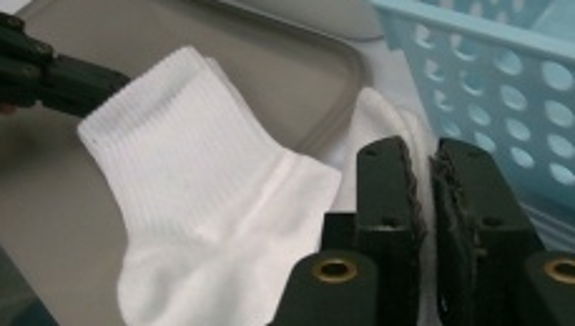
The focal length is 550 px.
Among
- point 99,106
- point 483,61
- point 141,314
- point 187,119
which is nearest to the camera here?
point 483,61

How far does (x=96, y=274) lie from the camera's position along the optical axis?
0.25 meters

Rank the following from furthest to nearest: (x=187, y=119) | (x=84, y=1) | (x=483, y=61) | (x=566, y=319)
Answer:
(x=84, y=1), (x=187, y=119), (x=483, y=61), (x=566, y=319)

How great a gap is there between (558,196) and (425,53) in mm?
69

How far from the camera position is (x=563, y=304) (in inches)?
2.32

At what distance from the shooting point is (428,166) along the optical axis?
10.1cm

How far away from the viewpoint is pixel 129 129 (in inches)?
10.77

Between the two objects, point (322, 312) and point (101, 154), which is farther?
point (101, 154)

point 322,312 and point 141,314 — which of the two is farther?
point 141,314

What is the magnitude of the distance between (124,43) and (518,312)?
1.109 ft

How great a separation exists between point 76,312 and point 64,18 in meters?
0.25

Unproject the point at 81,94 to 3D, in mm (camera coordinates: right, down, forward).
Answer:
(-99, -34, 284)

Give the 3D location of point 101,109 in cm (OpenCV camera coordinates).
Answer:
(-8.7, -2.6, 27.6)

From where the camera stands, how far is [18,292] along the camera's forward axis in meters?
0.26

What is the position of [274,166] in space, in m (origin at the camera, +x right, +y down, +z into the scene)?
(-0.004, 0.001, 0.232)

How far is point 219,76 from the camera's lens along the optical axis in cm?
27.3

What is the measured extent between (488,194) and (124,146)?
0.712 ft

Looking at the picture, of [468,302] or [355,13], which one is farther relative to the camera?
[355,13]

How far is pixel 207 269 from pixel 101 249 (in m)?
0.07

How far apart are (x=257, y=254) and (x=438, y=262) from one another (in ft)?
0.42

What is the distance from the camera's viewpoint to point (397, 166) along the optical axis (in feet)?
0.29

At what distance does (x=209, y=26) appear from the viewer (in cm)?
34.1

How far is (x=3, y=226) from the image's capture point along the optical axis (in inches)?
11.44
